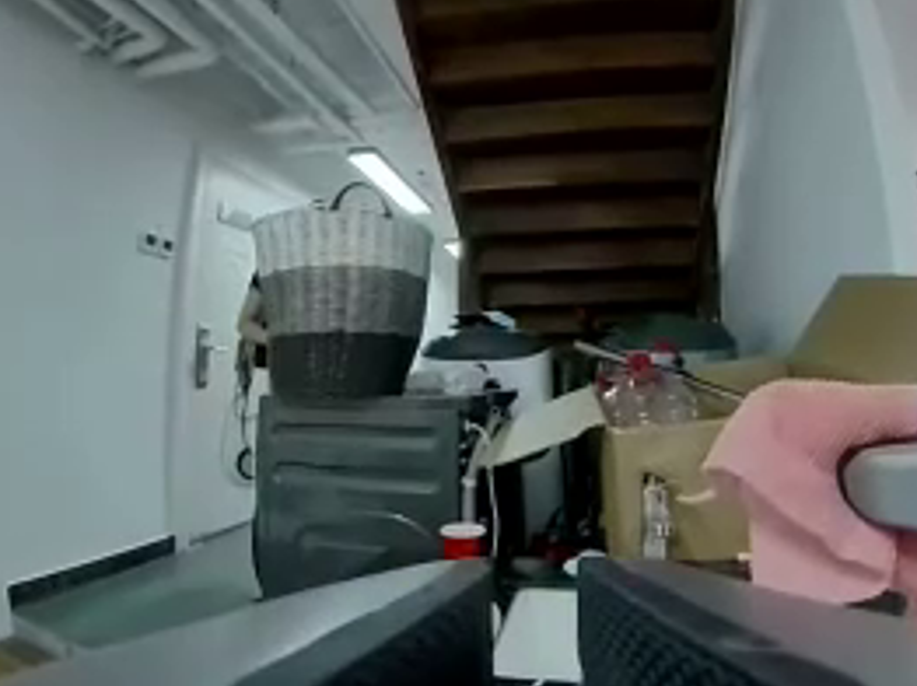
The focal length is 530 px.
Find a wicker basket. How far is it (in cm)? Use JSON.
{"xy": [337, 274], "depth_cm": 109.2}
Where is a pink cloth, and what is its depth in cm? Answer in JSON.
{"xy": [782, 453], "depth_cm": 17.9}
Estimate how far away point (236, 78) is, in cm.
260.0
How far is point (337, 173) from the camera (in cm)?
399.8
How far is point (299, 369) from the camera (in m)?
1.085
